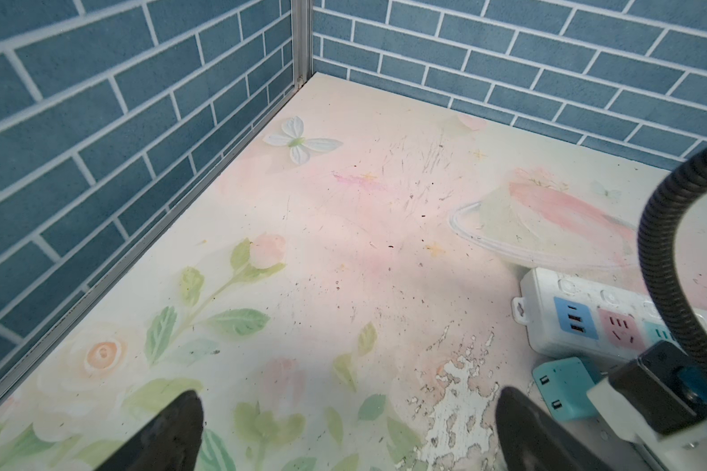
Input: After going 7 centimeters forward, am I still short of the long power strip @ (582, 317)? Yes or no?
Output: yes
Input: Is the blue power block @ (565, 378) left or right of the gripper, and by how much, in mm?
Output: 184 right
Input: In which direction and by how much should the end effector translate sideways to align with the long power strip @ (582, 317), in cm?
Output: 22.5 right
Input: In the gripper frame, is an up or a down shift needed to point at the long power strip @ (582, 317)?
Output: down
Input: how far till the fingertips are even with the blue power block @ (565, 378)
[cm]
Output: 10.8
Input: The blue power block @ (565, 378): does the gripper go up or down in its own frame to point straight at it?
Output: down
